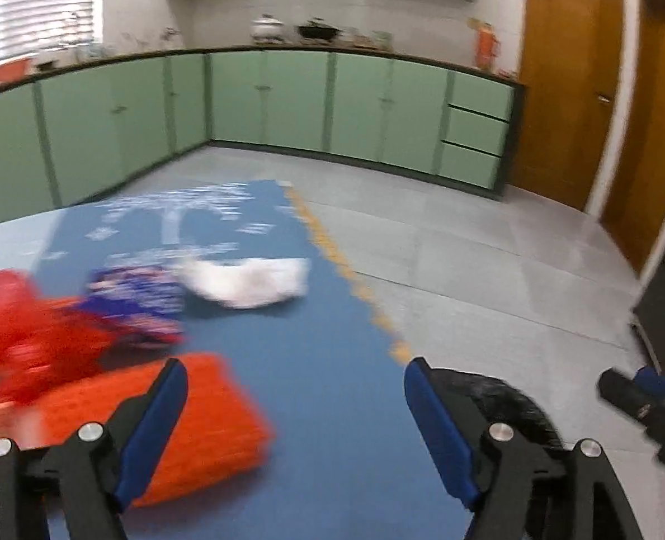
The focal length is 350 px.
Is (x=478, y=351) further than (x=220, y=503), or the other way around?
(x=478, y=351)

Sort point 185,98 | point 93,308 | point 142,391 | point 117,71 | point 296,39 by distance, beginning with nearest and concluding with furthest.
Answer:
point 142,391, point 93,308, point 117,71, point 185,98, point 296,39

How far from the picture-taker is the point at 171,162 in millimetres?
2085

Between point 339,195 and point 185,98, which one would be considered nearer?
point 339,195

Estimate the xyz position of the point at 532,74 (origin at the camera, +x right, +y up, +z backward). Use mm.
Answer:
(1521, 1438, -1919)

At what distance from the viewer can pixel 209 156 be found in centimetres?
224.3

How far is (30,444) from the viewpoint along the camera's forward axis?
4.18 inches

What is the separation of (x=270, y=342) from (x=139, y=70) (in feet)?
6.712

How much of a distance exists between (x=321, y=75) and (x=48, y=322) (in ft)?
7.218

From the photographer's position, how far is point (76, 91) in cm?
116.3

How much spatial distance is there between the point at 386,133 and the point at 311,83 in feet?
1.908

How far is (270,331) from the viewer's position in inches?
9.92

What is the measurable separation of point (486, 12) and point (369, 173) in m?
1.597

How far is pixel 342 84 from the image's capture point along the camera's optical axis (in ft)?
6.379

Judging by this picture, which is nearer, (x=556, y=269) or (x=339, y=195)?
(x=556, y=269)

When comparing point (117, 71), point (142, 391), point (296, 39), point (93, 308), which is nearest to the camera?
point (142, 391)

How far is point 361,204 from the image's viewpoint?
1.713 meters

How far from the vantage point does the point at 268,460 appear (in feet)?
0.552

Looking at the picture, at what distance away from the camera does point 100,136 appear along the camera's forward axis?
1.425 meters

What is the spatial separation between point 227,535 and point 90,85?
1929 millimetres

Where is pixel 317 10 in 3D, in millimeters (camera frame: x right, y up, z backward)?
(-58, 2030, -2120)

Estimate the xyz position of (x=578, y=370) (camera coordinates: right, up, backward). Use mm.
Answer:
(838, -326, -902)

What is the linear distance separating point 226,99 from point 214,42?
2.865ft
